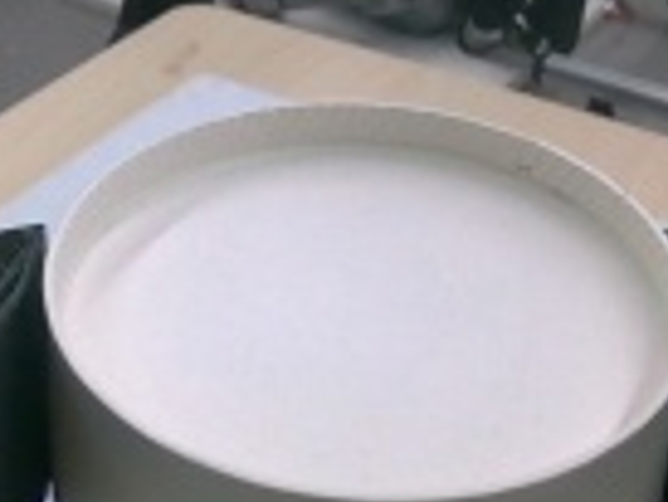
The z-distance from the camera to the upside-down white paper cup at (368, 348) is 3.6 inches.
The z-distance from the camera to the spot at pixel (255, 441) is 3.2 inches.
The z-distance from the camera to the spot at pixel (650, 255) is 3.9 inches.
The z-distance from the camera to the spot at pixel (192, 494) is 3.0 inches.
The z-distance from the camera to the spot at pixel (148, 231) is 4.0 inches.
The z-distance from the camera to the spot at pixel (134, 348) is 3.5 inches.
